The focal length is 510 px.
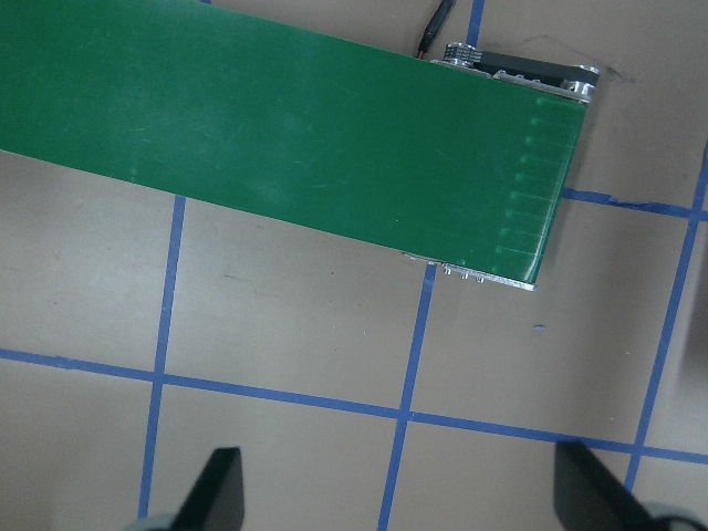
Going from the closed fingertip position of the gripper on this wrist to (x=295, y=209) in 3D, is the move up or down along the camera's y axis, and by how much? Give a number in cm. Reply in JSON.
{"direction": "up", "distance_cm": 10.2}

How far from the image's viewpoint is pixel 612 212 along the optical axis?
48.4 centimetres

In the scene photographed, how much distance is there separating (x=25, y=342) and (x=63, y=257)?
3.74 inches

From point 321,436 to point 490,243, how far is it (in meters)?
0.257

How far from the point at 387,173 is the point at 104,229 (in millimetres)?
279

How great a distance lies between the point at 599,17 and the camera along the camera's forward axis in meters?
0.462

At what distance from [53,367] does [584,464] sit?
52.2 cm

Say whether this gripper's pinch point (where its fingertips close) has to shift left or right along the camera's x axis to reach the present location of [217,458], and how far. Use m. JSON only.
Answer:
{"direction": "left", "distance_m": 0.049}

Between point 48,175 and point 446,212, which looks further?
point 48,175

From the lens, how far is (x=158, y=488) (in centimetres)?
51.8

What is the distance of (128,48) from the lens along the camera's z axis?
1.313 feet

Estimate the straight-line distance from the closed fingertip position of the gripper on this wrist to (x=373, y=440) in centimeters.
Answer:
37.2

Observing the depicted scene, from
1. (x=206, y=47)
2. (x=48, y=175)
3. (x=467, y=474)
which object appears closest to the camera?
(x=206, y=47)

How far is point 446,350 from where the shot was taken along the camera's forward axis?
50.0 cm

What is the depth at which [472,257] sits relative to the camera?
0.416 metres

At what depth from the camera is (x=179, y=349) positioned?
1.641ft

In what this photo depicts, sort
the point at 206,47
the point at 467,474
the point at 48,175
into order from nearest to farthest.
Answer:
the point at 206,47 < the point at 48,175 < the point at 467,474

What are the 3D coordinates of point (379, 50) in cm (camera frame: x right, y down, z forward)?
(1.5, -16.5, 39.9)

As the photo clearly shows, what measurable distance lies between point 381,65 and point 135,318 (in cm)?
32.8

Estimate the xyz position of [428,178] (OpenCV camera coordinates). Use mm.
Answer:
(54, -67, 409)

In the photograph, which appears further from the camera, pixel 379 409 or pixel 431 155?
pixel 379 409

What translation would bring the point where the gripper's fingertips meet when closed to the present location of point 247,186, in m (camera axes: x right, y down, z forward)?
(-0.102, -0.121, 0.251)

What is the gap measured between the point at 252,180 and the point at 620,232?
344 millimetres

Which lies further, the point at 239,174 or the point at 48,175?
the point at 48,175

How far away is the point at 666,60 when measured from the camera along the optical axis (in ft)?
1.530

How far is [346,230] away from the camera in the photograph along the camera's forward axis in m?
0.413

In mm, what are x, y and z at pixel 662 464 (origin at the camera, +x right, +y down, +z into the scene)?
(306, 205, 516)
